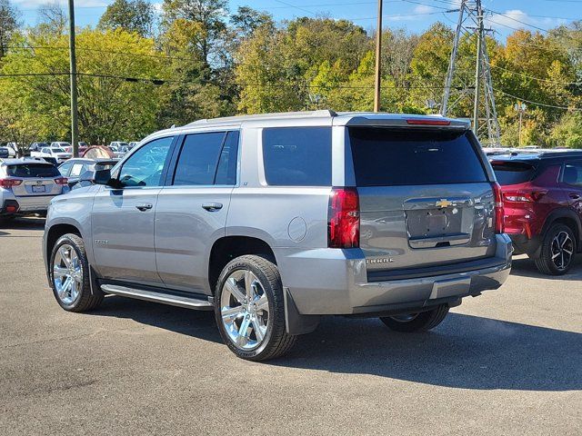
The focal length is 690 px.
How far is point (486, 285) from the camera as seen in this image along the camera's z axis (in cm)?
566

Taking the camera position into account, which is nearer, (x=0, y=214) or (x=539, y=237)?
(x=539, y=237)

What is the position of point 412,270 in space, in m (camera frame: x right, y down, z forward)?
(0.93, 0.40, 5.24)

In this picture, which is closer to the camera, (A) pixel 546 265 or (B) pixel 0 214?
(A) pixel 546 265

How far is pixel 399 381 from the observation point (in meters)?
5.11

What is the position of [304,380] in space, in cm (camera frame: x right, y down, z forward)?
(10, 121, 512)

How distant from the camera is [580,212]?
9945 mm

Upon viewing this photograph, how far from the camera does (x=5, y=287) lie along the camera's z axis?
8672mm

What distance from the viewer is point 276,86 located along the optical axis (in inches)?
2298

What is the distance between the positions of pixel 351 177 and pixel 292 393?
5.29 feet

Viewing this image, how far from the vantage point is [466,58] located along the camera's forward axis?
209 feet

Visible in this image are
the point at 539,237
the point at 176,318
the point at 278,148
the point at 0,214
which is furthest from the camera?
the point at 0,214

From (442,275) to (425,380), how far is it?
82cm

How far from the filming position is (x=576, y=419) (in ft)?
14.3

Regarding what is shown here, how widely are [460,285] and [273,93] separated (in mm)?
53724

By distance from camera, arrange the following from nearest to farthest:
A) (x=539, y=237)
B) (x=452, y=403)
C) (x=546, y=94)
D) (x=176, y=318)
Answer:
(x=452, y=403) → (x=176, y=318) → (x=539, y=237) → (x=546, y=94)

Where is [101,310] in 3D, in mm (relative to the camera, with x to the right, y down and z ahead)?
(-2085, 1015, 7543)

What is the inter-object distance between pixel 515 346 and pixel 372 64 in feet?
210

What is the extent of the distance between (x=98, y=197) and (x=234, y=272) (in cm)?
217

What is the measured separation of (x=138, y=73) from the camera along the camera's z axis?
135 ft

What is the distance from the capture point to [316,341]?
6.23 metres

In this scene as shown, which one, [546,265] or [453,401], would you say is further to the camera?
[546,265]

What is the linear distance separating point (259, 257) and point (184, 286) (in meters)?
1.06
